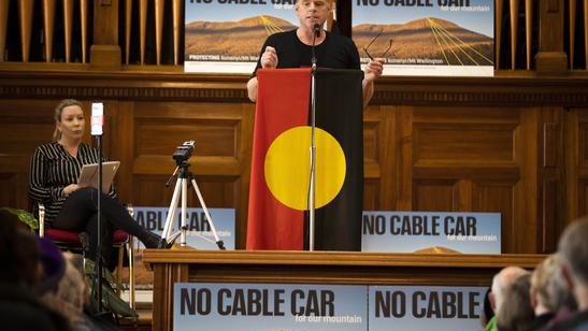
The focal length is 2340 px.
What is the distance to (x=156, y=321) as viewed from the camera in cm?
1070

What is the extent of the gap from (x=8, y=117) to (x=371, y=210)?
2743mm

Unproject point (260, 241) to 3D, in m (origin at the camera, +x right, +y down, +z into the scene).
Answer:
(-0.17, 0.38, 11.84)

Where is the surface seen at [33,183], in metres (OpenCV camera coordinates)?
(-1.64, 0.11, 14.79)

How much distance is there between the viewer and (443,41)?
55.6ft

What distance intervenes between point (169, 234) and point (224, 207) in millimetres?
3054

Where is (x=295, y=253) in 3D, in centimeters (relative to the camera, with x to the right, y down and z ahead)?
(0, 40, 1081)

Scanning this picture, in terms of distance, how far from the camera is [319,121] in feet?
38.8

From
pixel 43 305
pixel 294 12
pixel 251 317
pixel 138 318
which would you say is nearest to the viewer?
pixel 43 305

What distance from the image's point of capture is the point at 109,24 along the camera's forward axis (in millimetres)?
17444

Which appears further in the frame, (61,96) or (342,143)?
(61,96)

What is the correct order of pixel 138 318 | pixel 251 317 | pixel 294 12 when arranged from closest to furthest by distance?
pixel 251 317, pixel 138 318, pixel 294 12

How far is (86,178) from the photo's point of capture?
46.6 feet

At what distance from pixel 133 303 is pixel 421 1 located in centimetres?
418

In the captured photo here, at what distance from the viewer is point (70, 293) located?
23.6ft

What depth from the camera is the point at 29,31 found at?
17.3 meters

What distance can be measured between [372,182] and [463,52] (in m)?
1.18

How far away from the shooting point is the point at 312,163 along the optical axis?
11.7m

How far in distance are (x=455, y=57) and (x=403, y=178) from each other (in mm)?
983

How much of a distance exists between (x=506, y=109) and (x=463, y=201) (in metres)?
0.77

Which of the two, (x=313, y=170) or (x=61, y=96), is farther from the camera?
(x=61, y=96)

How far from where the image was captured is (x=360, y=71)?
11883mm

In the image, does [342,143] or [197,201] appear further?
[197,201]
